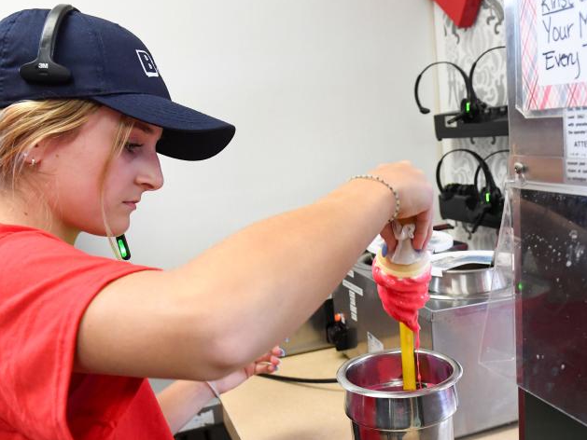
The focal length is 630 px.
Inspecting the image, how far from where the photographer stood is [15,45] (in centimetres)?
71

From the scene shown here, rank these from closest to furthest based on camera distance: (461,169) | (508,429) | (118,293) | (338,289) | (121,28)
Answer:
(118,293), (121,28), (508,429), (338,289), (461,169)

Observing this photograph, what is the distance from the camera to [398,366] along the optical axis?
96cm

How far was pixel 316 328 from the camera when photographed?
5.44 ft

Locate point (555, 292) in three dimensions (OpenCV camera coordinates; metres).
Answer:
(0.25, 0.07, 0.58)

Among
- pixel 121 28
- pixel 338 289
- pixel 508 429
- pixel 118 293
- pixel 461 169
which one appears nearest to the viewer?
pixel 118 293

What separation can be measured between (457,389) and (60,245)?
731 millimetres

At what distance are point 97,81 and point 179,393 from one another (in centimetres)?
60

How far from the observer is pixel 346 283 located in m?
1.46

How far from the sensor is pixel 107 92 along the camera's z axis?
70cm

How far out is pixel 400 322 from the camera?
2.73 ft

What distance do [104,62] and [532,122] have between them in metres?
0.46

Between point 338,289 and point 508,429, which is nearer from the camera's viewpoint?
point 508,429

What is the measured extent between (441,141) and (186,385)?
1127 mm

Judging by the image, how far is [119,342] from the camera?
535mm

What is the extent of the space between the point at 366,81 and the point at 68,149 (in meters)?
1.25

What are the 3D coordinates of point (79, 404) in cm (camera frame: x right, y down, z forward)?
(-21, 18, 63)

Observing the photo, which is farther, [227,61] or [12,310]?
[227,61]

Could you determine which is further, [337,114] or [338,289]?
[337,114]

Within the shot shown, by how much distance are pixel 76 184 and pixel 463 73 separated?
123cm

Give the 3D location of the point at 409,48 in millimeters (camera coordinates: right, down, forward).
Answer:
(345, -509, 1846)

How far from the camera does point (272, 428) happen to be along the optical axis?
1.24 metres

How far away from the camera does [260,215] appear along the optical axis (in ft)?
5.78
